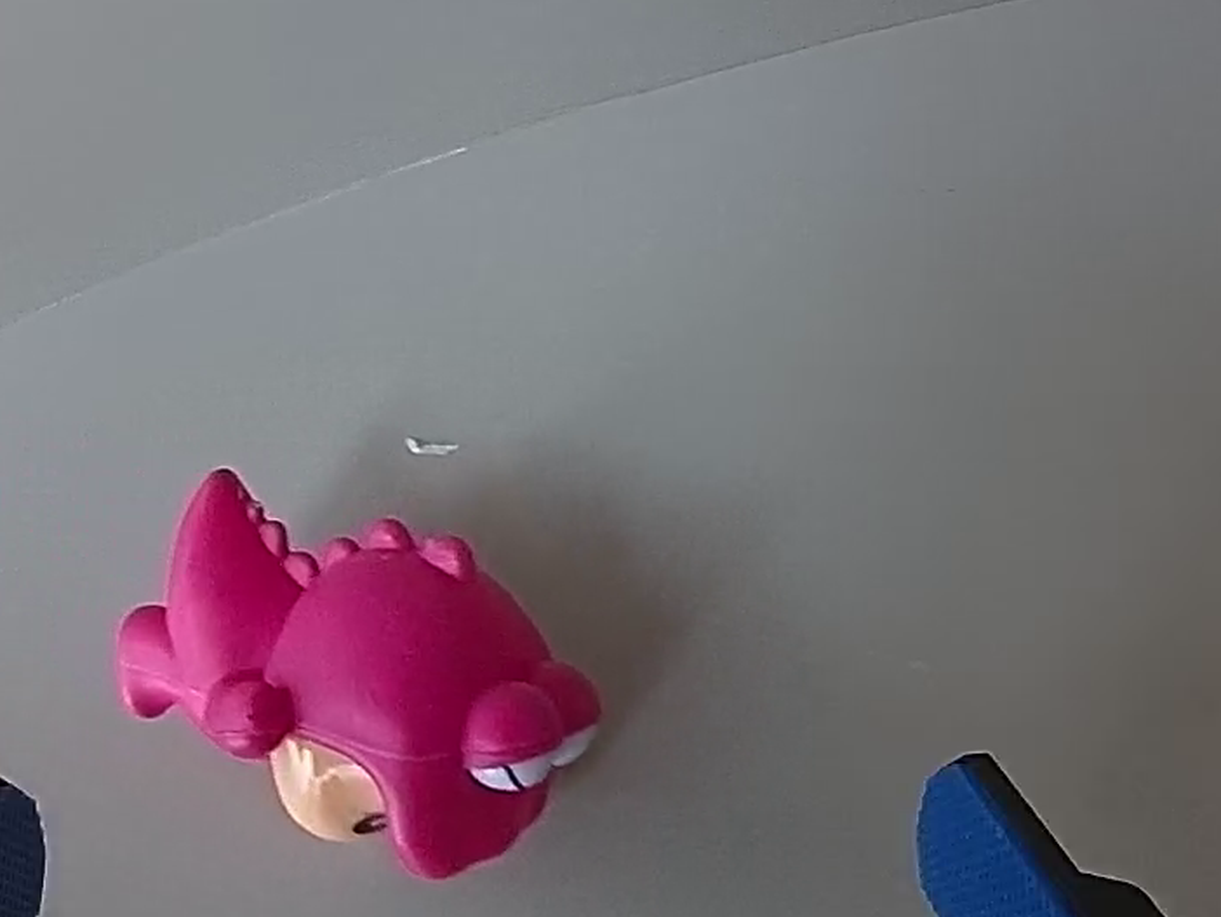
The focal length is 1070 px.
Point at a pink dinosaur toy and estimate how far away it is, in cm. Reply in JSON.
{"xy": [364, 672], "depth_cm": 12.2}
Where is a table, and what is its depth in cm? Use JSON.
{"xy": [1002, 388], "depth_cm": 17.3}
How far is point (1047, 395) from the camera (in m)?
0.171
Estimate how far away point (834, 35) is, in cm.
22.9
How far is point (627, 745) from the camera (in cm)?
15.1
